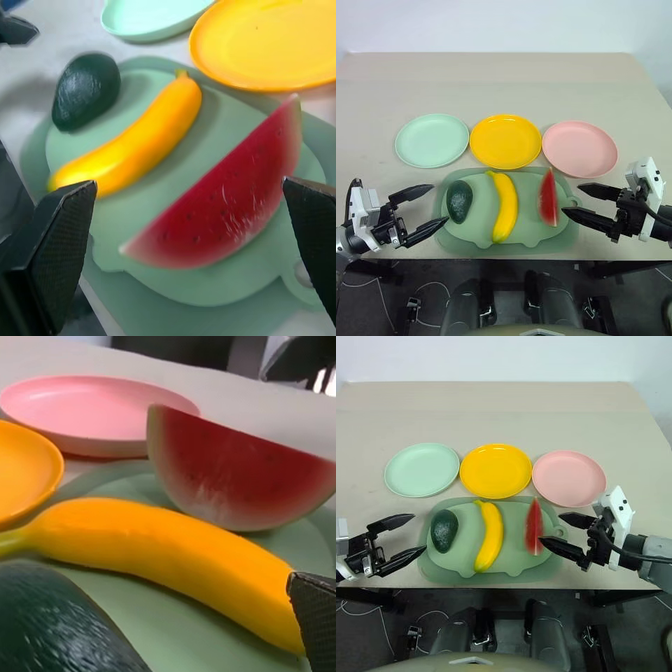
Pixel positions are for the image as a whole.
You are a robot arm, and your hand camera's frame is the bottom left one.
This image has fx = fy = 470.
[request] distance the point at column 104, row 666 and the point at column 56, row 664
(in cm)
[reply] The distance is about 1.6cm.
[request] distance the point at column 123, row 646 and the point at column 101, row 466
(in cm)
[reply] The distance is about 24.3cm.
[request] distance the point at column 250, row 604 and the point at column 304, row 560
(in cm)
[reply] The distance is about 9.7cm.
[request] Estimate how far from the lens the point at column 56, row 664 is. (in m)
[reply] Its depth is about 0.143m.
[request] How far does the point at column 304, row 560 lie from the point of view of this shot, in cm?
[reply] Maybe 30.3cm.
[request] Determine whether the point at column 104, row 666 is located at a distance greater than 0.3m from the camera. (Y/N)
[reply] N.
